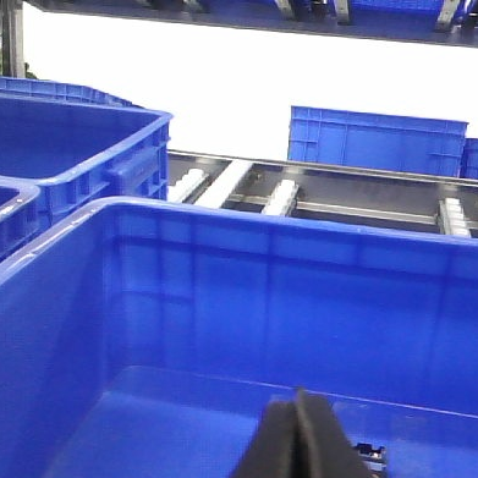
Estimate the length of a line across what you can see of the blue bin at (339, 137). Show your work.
Actual span ≈ 41.6 cm
Edge pixels: (290, 133), (463, 149)
Span in the image = sqrt((463 - 290)^2 + (149 - 133)^2) = 174 px
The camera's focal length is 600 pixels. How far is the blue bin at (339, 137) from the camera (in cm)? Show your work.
Depth = focal length * actual span / span in the image = 600 * 41.6 / 174 = 143.4 cm
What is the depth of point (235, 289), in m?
0.497
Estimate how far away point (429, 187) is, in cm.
112.7
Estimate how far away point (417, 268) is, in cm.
46.5
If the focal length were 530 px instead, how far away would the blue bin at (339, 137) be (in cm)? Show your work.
Depth = focal length * actual span / span in the image = 530 * 41.6 / 174 = 126.7 cm
